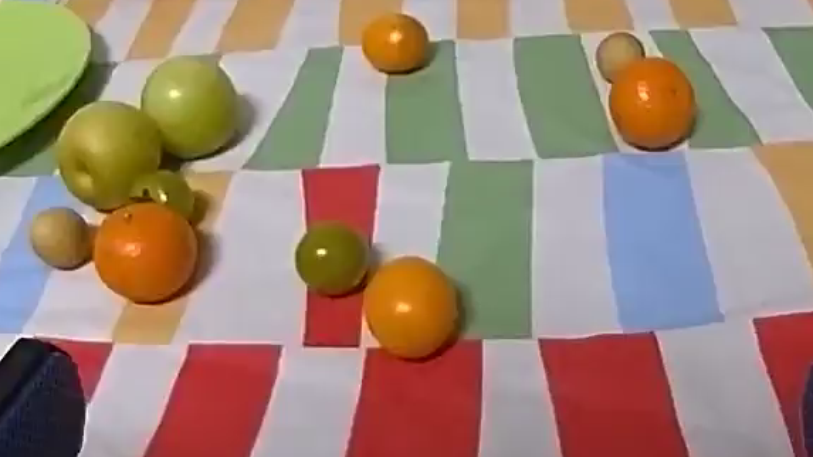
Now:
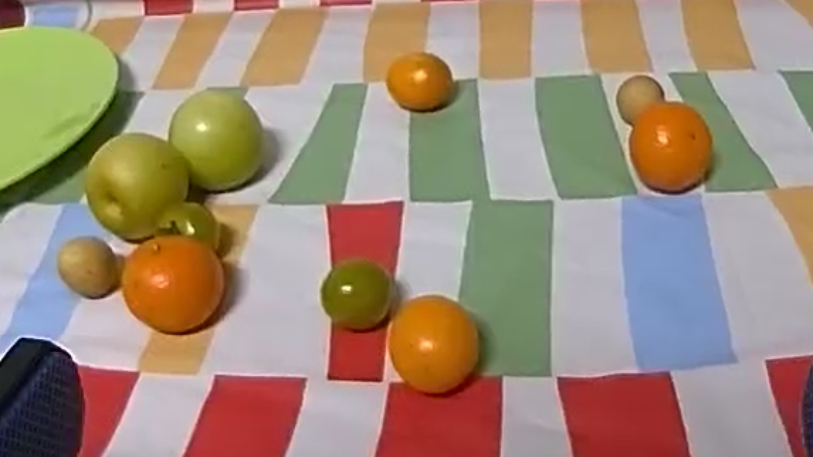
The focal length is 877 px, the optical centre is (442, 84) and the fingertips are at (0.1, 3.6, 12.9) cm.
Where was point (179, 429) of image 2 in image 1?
[153, 400]
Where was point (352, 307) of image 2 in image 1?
[328, 271]
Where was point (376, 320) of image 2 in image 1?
[353, 284]
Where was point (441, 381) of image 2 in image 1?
[419, 344]
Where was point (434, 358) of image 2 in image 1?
[411, 321]
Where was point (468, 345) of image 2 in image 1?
[446, 307]
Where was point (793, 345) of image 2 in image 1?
[782, 303]
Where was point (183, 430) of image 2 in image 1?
[157, 401]
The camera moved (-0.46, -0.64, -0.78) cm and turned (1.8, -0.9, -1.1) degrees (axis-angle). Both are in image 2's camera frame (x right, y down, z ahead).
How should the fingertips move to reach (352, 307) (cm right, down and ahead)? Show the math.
In image 1: (328, 271)
Lens distortion: small
With the camera's turn undone = (328, 271) rotated by (-1.8, 0.9, 1.1) degrees = (337, 298)
Shift in x = 337 - 352 = -15 px
Pixels from centre = 337 - 442 = -105 px
Depth = (focal length · move right - pixels from centre · move ahead) / shift = (877 · (-0.46) - (-105) · (-0.78)) / (-15) = (-403.42 - 81.9) / (-15) = -485.32 / (-15) = 32.4 cm
Right of the camera ≈ -3.4 cm
Down from the camera ≈ 8.4 cm
From the fingertips = (right, down, depth) - fingertips = (-3.4, 8.4, 32.4) - (0.1, 3.6, 12.9) = (-3.5, 4.8, 19.5) cm
Between the fingers? no
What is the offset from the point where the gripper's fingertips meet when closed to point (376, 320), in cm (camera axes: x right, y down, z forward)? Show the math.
In image 1: (353, 284)
Lens distortion: small
With the camera's turn undone = (353, 284) rotated by (-1.8, 0.9, 1.1) degrees = (362, 311)
Shift in x = 362 - 376 = -14 px
Pixels from centre = 362 - 442 = -80 px
Depth = (focal length · move right - pixels from centre · move ahead) / shift = (877 · (-0.46) - (-80) · (-0.78)) / (-14) = (-403.42 - 62.4) / (-14) = -465.82 / (-14) = 33.3 cm
Right of the camera ≈ -2.5 cm
Down from the camera ≈ 9.2 cm
From the fingertips = (right, down, depth) - fingertips = (-2.5, 9.2, 33.3) - (0.1, 3.6, 12.9) = (-2.6, 5.6, 20.4) cm
Between the fingers? no
